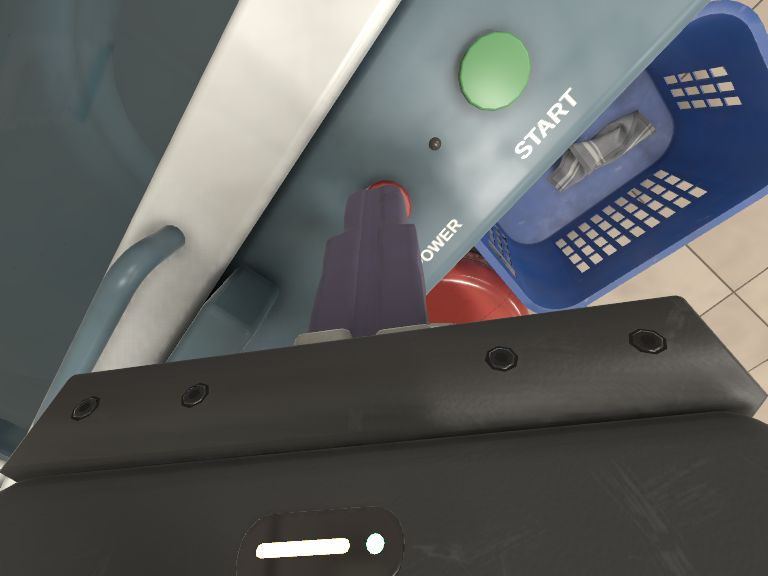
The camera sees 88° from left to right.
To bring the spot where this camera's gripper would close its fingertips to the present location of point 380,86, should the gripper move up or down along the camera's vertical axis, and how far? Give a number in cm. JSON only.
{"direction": "up", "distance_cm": 5.5}

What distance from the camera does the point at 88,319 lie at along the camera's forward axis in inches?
6.32

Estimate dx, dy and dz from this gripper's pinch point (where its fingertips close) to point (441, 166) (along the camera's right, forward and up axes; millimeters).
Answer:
(28, 29, 26)

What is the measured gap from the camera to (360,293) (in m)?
0.099

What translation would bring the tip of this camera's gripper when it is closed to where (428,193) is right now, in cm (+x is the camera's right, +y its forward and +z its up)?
(2.3, 3.5, 1.5)

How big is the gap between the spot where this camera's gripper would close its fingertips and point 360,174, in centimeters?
4.1

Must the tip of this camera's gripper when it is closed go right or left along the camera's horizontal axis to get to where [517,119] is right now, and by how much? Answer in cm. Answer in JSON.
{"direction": "right", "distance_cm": 5.9}

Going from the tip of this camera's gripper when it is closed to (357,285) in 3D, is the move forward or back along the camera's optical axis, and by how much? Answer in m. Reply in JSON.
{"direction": "back", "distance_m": 0.048}

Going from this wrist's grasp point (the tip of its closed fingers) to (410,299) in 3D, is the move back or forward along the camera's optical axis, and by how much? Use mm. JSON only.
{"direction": "back", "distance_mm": 57}

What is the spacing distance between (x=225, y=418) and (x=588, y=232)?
1.106 m

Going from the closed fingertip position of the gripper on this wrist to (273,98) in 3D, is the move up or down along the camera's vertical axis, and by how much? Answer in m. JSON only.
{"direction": "up", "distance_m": 0.045}

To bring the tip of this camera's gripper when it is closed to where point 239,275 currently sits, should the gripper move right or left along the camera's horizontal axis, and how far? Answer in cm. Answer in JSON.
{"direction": "left", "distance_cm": 6.9}

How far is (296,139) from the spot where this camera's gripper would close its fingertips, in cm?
4.7

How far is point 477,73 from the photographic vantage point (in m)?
0.156

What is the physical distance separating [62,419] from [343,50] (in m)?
0.141

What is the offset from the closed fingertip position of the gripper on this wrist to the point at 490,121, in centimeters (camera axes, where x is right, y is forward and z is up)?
(4.8, 2.0, 4.2)

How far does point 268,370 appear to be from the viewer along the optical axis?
0.067 metres

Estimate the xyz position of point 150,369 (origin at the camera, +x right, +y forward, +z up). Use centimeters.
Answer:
(-4.3, 7.3, -1.5)

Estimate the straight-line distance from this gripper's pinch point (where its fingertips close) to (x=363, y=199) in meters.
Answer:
0.014

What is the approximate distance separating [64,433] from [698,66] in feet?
3.570
